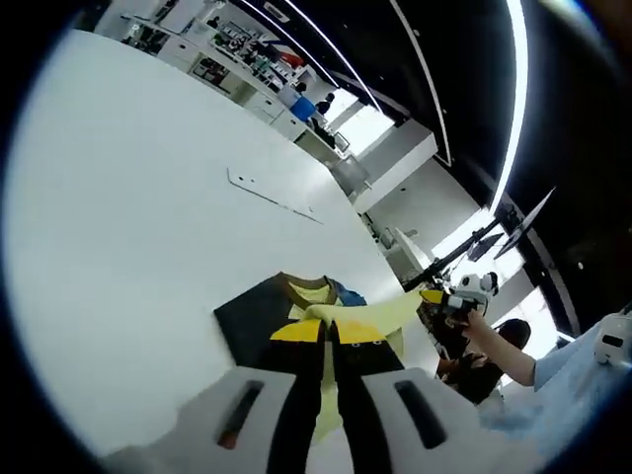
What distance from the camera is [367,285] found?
53.7 centimetres

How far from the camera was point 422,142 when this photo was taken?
3.81 meters

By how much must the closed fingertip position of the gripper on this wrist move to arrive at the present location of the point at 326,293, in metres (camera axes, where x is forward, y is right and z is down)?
(0.233, 0.003, 0.060)

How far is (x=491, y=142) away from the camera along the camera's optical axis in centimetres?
228.9

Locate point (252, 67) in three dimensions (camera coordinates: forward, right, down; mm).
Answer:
(3854, -1892, -4191)

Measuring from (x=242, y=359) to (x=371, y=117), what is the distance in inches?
253.60

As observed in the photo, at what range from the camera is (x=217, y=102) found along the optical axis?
1.829ft

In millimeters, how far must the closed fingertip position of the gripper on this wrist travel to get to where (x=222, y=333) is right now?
123

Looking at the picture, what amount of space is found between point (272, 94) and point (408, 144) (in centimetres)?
305.5

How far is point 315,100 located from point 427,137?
4103mm

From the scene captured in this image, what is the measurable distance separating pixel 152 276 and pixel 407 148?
15.140ft

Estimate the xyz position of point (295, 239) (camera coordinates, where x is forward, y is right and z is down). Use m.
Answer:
(0.411, -0.060, 0.016)

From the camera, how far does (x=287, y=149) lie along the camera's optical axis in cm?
82.1

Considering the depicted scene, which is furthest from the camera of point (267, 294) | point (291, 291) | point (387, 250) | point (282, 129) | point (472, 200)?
point (472, 200)

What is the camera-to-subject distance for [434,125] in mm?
3553

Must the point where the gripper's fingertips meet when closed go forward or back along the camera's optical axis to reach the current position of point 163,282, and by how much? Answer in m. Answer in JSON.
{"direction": "forward", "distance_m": 0.027}

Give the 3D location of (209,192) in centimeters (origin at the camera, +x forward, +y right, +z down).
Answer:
(29.0, -18.5, -6.2)

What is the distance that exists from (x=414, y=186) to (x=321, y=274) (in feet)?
17.03

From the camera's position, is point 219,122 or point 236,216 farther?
point 219,122

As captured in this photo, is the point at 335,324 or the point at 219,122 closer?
the point at 335,324

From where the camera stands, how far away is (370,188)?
385.0 centimetres

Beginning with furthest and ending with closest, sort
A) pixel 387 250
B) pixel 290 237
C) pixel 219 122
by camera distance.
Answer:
pixel 387 250 → pixel 219 122 → pixel 290 237

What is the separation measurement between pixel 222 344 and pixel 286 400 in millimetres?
157

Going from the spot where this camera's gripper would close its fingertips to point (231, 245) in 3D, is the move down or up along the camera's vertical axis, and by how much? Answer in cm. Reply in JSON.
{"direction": "up", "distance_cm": 3.1}

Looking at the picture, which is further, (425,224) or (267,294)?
(425,224)

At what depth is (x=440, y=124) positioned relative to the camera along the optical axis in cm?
319.1

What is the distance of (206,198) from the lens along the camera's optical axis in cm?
27.6
